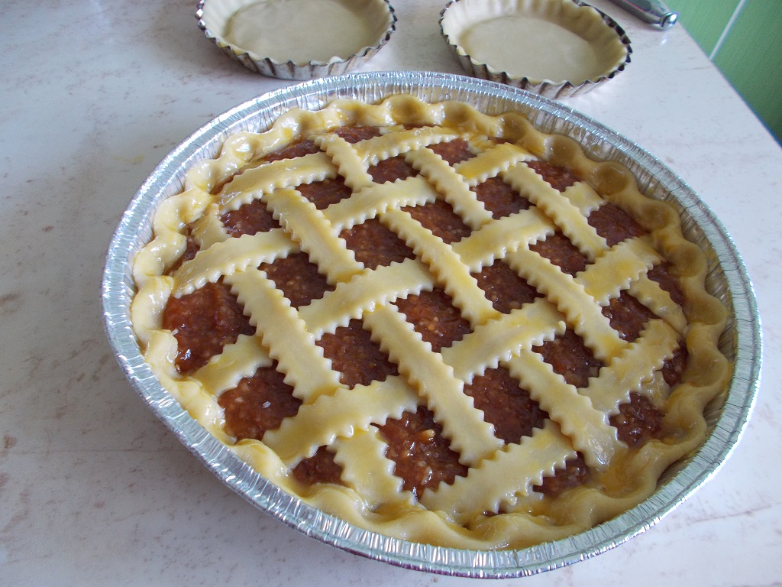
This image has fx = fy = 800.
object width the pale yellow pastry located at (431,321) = 270 mm.
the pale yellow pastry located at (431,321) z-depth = 362 mm.
